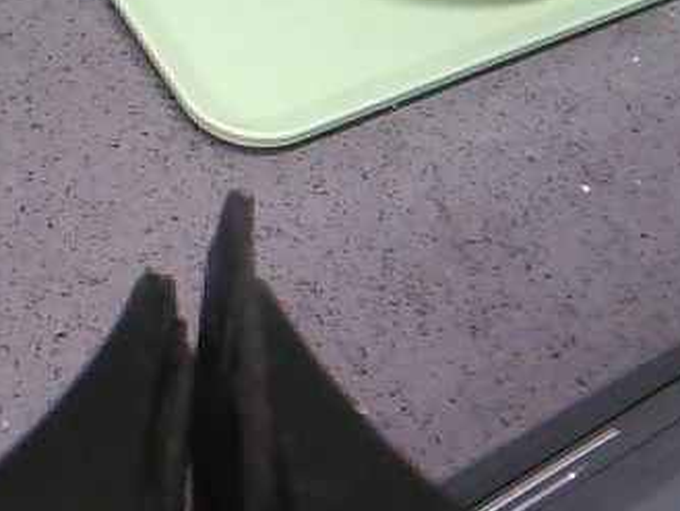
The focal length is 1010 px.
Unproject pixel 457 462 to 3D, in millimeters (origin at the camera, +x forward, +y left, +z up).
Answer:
(345, -37, -65)

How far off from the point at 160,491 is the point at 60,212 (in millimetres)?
297

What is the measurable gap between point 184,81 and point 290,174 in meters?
0.059

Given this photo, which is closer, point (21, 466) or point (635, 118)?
point (21, 466)

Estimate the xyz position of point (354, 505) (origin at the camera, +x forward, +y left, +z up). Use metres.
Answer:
(0.077, -0.001, -0.018)

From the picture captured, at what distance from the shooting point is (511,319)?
37.8 cm

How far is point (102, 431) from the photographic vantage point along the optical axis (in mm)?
85

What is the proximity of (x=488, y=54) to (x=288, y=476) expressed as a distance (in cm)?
37.3

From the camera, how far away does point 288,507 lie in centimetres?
7.6

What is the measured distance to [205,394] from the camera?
0.111 metres

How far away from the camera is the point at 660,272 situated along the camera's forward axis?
1.319ft

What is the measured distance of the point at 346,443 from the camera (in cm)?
8.6

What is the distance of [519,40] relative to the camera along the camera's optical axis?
441 millimetres

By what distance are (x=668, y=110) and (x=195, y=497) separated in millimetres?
386

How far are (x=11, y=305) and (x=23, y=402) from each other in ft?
0.117

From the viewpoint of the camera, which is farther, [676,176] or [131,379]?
[676,176]

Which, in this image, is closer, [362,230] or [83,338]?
[83,338]

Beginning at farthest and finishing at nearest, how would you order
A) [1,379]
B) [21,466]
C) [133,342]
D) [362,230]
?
[362,230]
[1,379]
[133,342]
[21,466]

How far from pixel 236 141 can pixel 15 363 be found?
0.118 meters

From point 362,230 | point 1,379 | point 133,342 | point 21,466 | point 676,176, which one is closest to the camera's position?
point 21,466

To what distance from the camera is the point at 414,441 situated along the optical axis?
34.6cm

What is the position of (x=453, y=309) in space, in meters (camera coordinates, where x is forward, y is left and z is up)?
(0.375, -0.040, -0.018)

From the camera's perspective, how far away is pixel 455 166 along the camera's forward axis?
0.411 m
